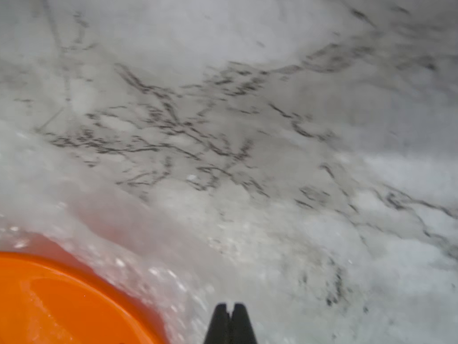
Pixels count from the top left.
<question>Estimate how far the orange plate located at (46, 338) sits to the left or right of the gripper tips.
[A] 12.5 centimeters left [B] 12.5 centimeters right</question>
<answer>[A] 12.5 centimeters left</answer>
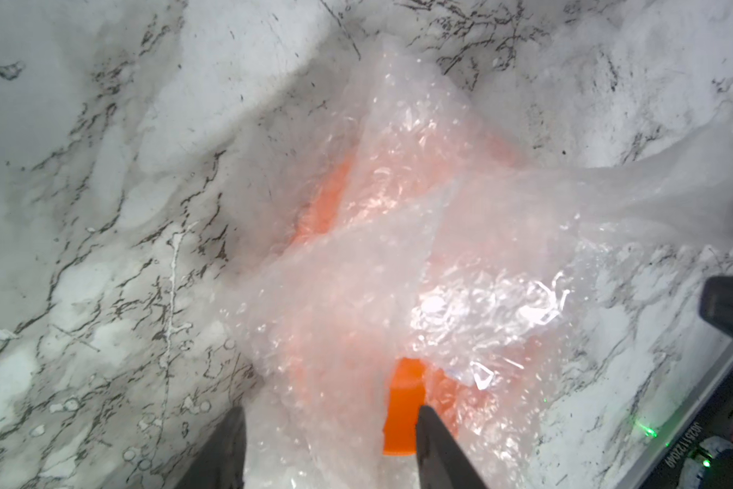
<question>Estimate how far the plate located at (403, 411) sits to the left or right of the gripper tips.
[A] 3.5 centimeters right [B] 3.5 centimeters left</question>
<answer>[A] 3.5 centimeters right</answer>
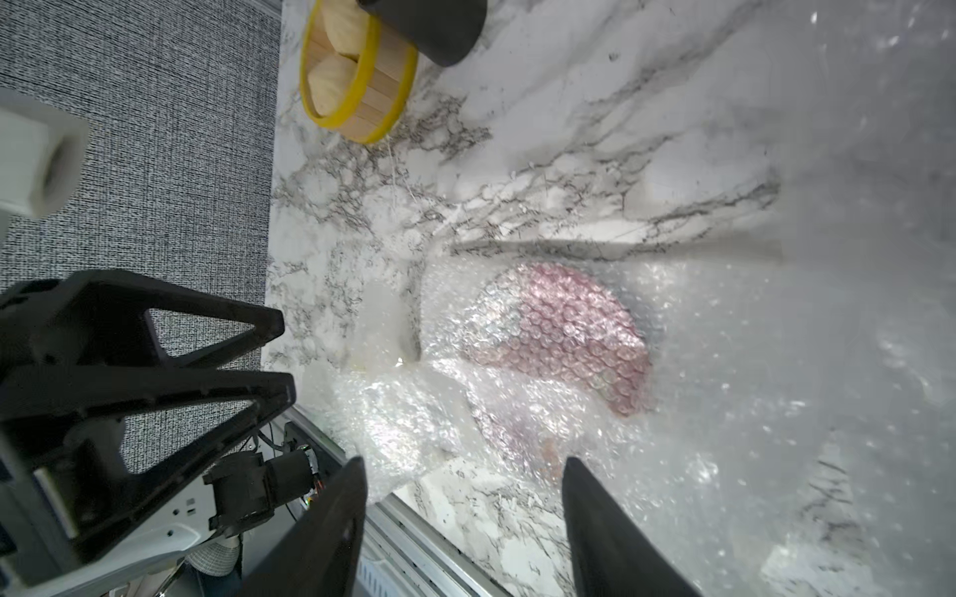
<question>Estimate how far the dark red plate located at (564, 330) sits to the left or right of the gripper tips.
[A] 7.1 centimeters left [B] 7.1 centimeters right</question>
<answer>[B] 7.1 centimeters right</answer>
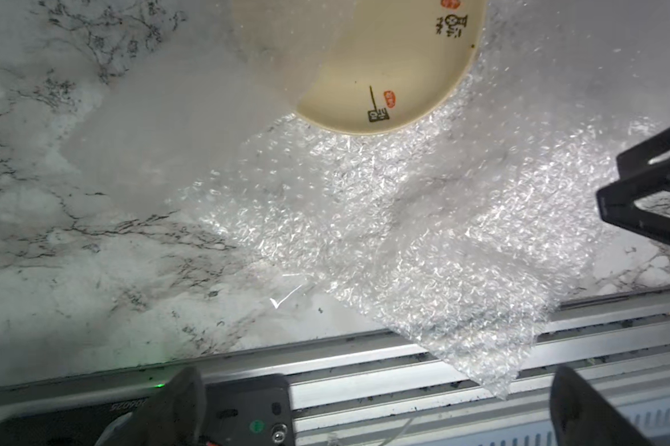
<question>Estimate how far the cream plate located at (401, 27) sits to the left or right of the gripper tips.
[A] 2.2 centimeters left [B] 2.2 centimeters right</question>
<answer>[B] 2.2 centimeters right</answer>
